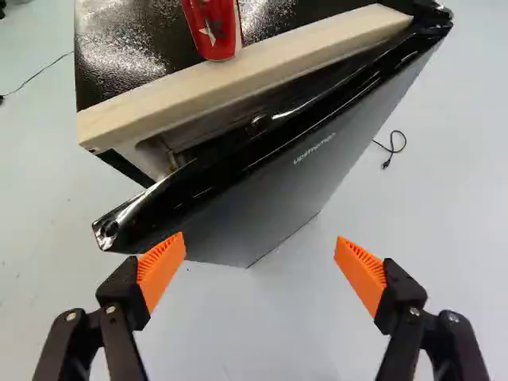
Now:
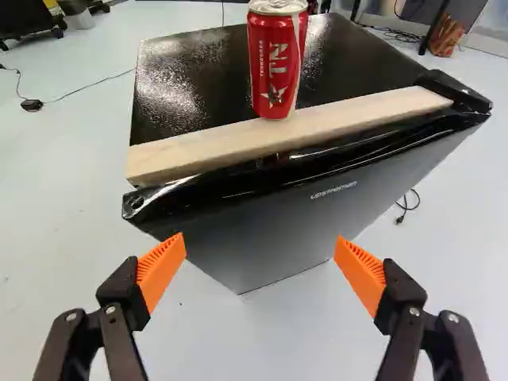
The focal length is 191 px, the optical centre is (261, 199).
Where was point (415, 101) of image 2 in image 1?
[376, 20]
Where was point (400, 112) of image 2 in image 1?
[357, 34]
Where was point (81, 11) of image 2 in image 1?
out of view
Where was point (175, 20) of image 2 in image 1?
out of view
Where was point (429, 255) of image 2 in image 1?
[415, 194]
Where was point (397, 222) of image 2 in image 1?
[384, 167]
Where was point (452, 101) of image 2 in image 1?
[412, 17]
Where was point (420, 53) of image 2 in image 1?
out of view
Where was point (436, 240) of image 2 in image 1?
[423, 180]
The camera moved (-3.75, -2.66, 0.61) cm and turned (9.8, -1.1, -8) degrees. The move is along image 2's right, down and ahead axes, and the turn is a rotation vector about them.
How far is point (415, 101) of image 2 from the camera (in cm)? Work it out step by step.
Match in image 1: (376, 20)
Lens distortion: too large to triangulate
Estimated depth ≈ 26.1 cm
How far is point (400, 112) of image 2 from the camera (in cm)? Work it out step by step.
Match in image 1: (357, 34)
Lens distortion: small
With the camera's turn undone = (357, 34) rotated by (-9.8, 1.1, 8) degrees = (368, 96)
Shift in x = 368 - 400 = -32 px
Pixels from centre = 368 - 261 = 107 px
Depth = (focal length × move right - pixels from centre × move ahead) / shift = (191 × (-3.75) - 107 × 0.61) / (-32) = (-716.25 - 65.27) / (-32) = -781.52 / (-32) = 24.4 cm
